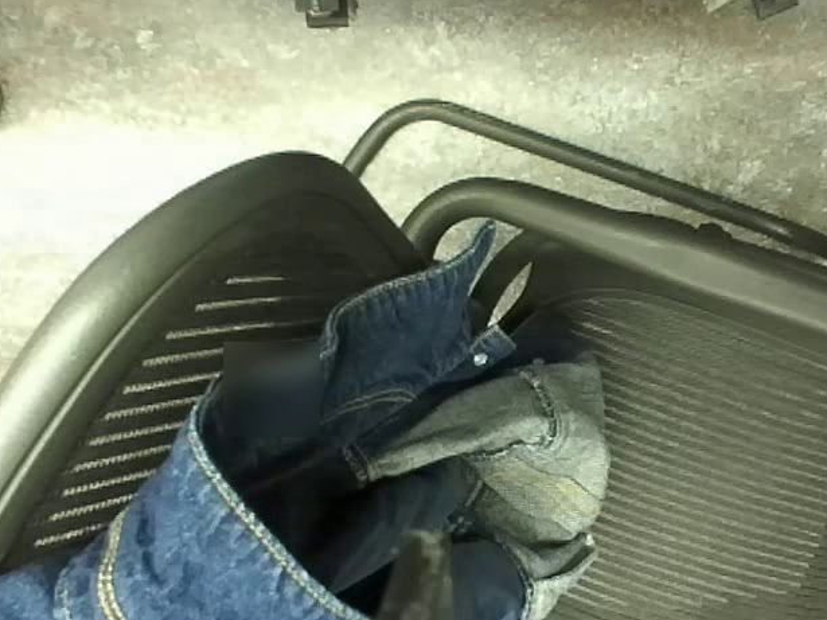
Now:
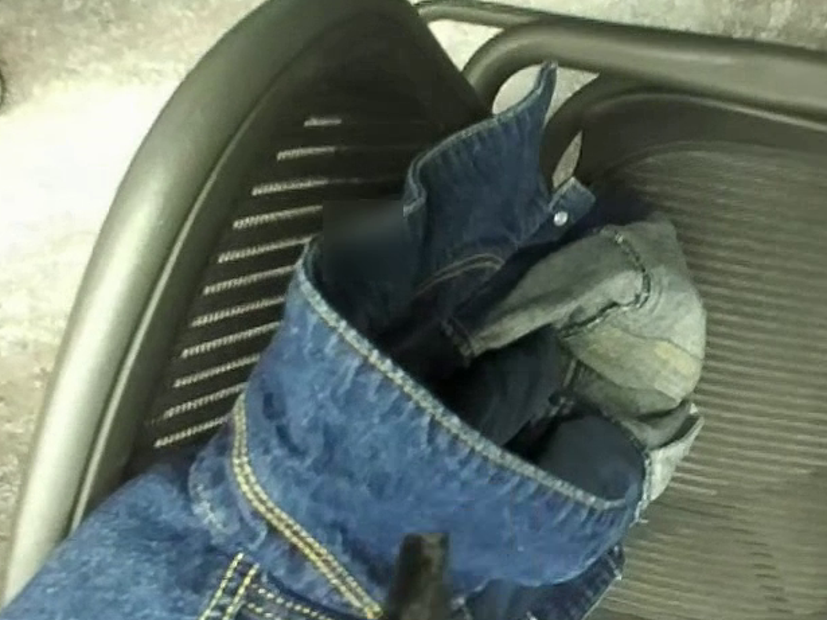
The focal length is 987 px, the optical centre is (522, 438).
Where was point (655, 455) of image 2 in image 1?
[539, 585]
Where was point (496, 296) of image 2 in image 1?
[403, 426]
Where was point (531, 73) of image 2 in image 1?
[473, 227]
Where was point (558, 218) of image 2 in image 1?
[478, 359]
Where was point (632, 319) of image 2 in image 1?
[537, 456]
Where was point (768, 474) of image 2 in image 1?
[660, 607]
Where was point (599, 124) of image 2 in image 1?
[549, 257]
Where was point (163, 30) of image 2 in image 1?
[167, 81]
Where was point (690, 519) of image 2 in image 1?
out of view
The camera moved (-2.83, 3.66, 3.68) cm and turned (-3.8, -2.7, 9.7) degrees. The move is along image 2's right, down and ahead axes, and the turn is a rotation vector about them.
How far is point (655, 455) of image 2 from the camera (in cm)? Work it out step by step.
Same point in image 1: (539, 585)
Lens distortion: small
With the camera's turn undone = (539, 585) rotated by (3.8, 2.7, -9.7) degrees = (604, 510)
Shift in y = 510 - 455 = 55 px
Pixels from centre = 510 - 438 = 72 px
Depth = (focal length * move down - pixels from centre * move ahead) / shift = (987 * 3.66 - 72 * 3.68) / 55 = (3612.42 - 264.96) / 55 = 3347.46 / 55 = 60.9 cm
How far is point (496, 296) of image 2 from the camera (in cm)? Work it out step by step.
Same point in image 1: (403, 426)
Lens distortion: small
With the camera's turn undone = (403, 426) rotated by (3.8, 2.7, -9.7) degrees = (444, 377)
Shift in y = 377 - 296 = 81 px
Pixels from centre = 377 - 438 = -61 px
Depth = (focal length * move down - pixels from centre * move ahead) / shift = (987 * 3.66 - (-61) * 3.68) / 81 = (3612.42 - (-224.48)) / 81 = 3836.9 / 81 = 47.4 cm
